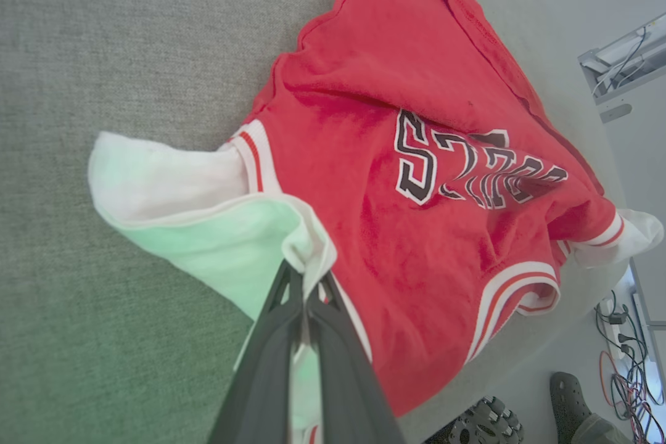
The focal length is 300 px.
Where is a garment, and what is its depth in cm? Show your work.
Position in the image: (398, 173)
Edge pixels: (275, 63), (474, 357)
Apparent size = √((474 - 275)² + (357 - 63)²) = 355 px
Real size ≈ 20.1 cm
Depth = focal length · real size / apparent size = 300 · 20.1 / 355 = 17.0 cm
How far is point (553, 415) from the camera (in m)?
0.85
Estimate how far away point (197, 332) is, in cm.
12.5
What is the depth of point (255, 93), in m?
0.15
